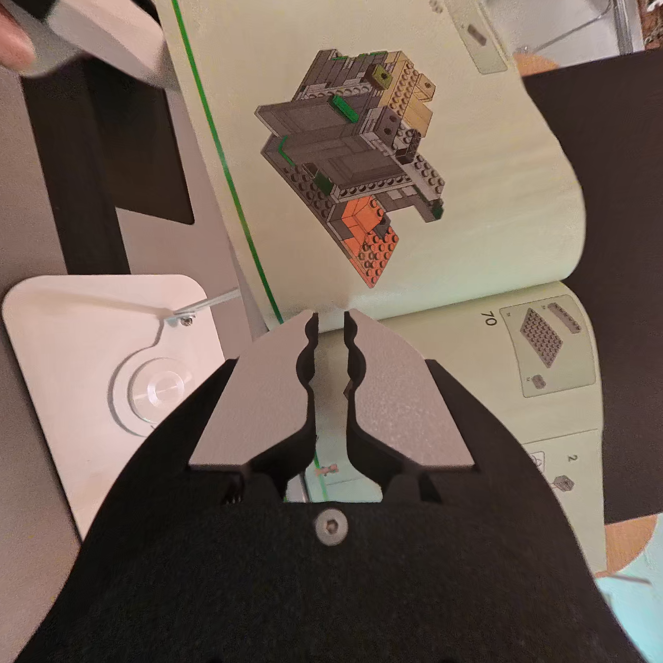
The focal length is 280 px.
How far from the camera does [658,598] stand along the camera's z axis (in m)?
3.431

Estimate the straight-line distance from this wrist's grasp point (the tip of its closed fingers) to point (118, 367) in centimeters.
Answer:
21.3

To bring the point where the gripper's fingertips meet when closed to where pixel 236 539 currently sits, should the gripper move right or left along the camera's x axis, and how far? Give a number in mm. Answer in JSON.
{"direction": "left", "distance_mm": 16}

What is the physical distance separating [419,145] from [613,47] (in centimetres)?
511.5

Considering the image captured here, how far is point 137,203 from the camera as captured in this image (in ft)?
0.939

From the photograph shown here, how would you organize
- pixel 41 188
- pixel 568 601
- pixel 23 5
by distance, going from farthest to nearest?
pixel 41 188 > pixel 23 5 > pixel 568 601

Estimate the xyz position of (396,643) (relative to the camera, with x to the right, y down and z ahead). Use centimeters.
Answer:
(0.9, 4.2, 3.8)

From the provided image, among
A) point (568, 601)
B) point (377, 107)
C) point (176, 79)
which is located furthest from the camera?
point (377, 107)

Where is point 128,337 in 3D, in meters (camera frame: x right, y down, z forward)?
(-0.184, 0.006, 0.253)

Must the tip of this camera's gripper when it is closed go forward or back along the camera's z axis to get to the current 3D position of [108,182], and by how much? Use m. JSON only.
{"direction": "forward", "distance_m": 0.121}

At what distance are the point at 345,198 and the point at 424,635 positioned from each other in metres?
0.158

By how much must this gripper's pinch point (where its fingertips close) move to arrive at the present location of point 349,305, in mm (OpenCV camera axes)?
(9, -5, 2)

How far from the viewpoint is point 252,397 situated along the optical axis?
8.0 cm

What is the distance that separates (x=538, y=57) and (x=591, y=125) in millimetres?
53

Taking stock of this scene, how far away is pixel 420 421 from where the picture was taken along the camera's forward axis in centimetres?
7.3

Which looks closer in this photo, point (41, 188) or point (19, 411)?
point (19, 411)

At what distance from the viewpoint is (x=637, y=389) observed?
6.76 inches

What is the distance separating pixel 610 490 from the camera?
17.6 centimetres

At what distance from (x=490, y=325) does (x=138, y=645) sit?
17.7 centimetres

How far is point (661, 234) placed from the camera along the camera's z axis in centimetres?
16.9

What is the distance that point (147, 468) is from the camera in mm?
63

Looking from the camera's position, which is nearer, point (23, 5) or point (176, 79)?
point (23, 5)

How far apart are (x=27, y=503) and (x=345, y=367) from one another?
23.1 cm

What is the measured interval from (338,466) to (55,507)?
207mm

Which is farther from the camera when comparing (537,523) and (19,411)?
(19,411)

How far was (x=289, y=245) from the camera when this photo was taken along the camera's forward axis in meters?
0.140

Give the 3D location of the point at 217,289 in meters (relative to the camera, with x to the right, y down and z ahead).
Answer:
(-0.147, -0.054, 0.358)
